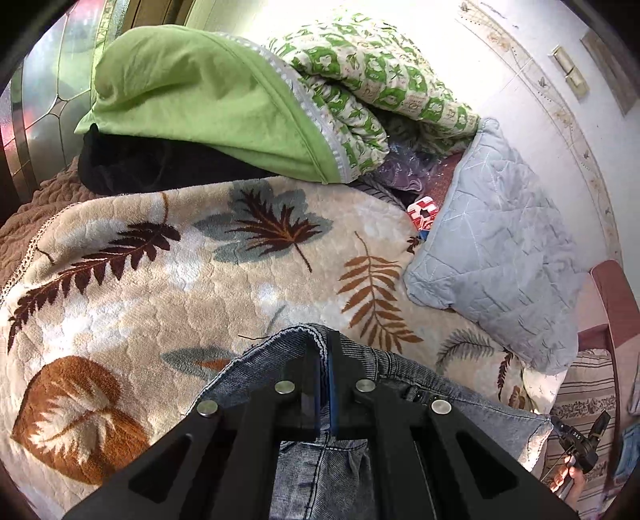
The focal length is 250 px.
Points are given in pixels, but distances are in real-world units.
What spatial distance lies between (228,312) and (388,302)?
208 millimetres

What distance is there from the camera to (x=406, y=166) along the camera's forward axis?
0.435 m

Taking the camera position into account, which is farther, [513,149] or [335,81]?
[513,149]

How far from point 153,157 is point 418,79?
36.2cm

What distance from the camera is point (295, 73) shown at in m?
0.199

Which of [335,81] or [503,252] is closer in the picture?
[335,81]

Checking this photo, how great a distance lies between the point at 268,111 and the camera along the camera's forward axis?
21.1cm

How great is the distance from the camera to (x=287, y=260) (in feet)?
0.917

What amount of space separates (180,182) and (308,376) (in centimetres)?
22.5

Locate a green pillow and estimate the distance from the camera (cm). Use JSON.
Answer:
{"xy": [208, 104], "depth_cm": 19.3}

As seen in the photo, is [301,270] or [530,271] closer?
[301,270]

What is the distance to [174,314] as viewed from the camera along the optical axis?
7.38 inches

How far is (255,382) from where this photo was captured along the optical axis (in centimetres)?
14.4

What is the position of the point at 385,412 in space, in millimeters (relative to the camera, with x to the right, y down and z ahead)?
(20, 41, 63)

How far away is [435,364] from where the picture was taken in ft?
1.044

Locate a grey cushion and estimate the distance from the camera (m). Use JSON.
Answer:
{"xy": [500, 248], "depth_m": 0.325}

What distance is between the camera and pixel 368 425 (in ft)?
0.207

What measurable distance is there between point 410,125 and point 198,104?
0.412m

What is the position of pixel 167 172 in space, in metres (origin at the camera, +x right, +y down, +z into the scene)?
(-0.154, -0.105, 0.199)

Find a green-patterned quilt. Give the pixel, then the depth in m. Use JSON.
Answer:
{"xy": [380, 88], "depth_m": 0.254}
